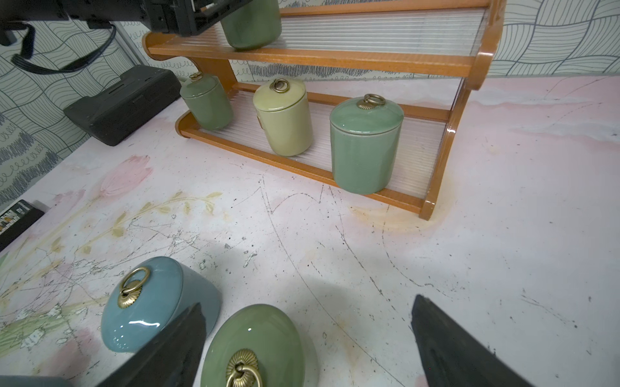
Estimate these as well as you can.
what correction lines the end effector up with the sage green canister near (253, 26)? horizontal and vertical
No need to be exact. It needs 7 centimetres to the left and 13 centimetres up.
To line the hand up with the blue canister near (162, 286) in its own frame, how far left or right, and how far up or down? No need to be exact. The in-plane displacement from the gripper axis to the blue canister near (162, 286) amounts to 13 centimetres to the left and 7 centimetres down.
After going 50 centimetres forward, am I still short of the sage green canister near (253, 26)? No.
